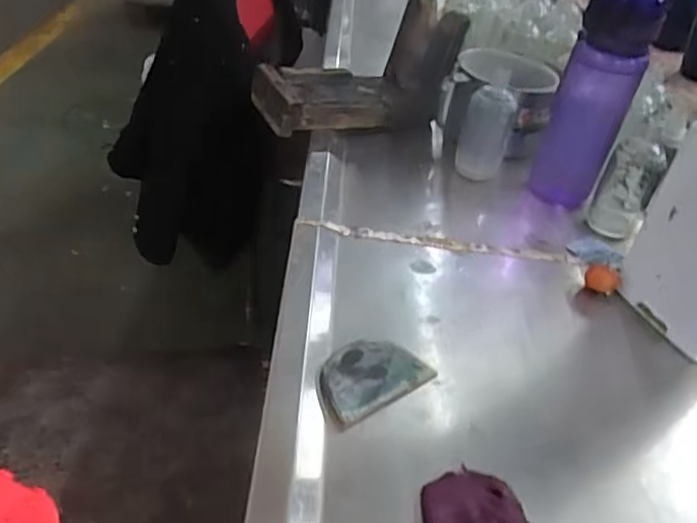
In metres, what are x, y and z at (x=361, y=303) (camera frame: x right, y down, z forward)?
(0.012, 0.041, 0.633)

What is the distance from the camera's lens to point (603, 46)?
0.68 metres

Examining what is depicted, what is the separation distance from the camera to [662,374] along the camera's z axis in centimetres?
60.6

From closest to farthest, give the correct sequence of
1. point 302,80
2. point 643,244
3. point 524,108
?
point 643,244, point 524,108, point 302,80

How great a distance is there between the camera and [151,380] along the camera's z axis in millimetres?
1198

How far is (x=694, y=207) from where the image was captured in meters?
0.55

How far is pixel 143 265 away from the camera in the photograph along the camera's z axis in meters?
1.64

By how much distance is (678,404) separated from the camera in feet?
1.98

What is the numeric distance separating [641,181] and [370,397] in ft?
1.38

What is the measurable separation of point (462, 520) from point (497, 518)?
0.02 meters

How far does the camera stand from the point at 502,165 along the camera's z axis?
2.640 ft

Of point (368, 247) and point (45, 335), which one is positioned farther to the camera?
point (45, 335)

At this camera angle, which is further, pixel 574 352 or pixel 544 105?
pixel 544 105

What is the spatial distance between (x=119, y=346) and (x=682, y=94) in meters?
1.38

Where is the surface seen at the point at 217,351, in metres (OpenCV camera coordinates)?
(-0.255, 0.174, 1.247)

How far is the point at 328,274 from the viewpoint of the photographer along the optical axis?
0.64 m

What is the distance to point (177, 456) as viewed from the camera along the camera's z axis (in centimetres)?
104.3

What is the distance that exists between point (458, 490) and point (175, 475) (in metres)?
0.73

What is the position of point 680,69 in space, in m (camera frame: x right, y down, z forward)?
(0.570, -0.330, 1.130)

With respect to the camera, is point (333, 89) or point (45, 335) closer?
point (333, 89)

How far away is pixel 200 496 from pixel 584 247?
0.68 m

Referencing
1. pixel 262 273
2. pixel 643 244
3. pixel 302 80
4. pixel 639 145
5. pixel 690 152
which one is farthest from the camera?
pixel 262 273

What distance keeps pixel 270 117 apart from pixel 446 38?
0.821ft
